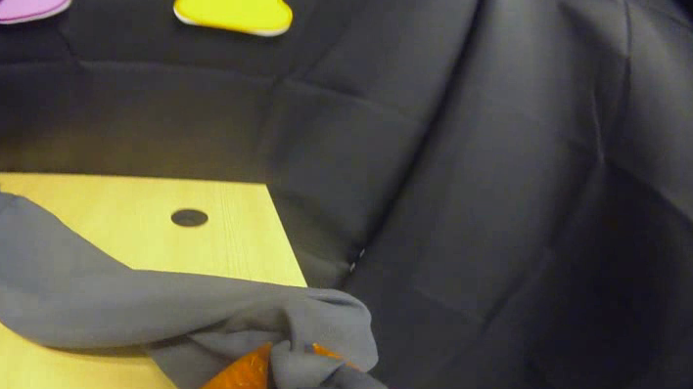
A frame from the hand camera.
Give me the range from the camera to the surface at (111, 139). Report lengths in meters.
0.381 m
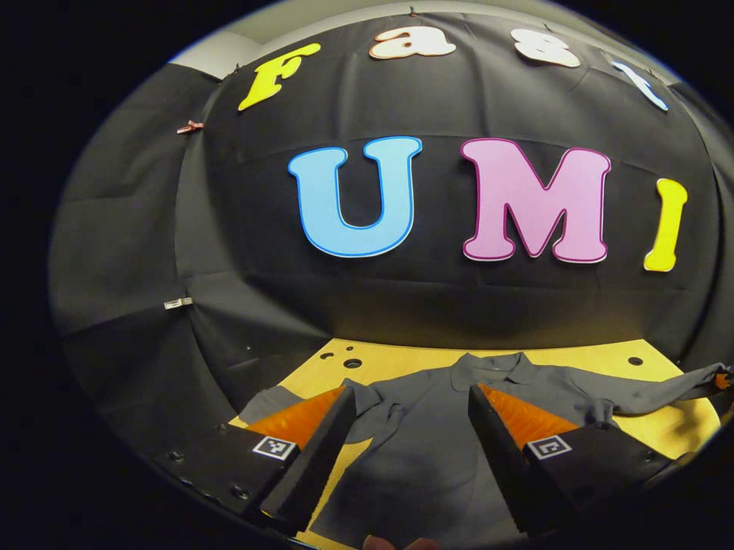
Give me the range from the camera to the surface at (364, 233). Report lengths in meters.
0.558 m
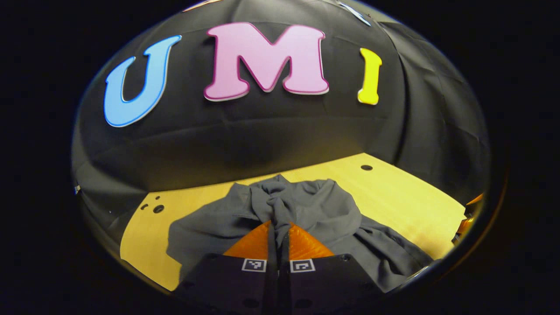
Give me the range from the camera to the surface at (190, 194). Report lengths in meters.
0.431 m
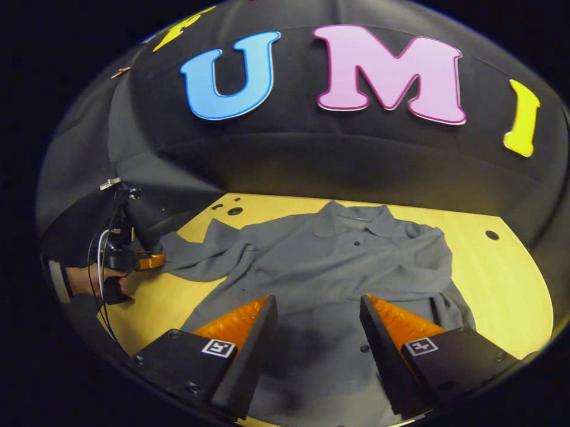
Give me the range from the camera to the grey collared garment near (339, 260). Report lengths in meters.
0.357 m
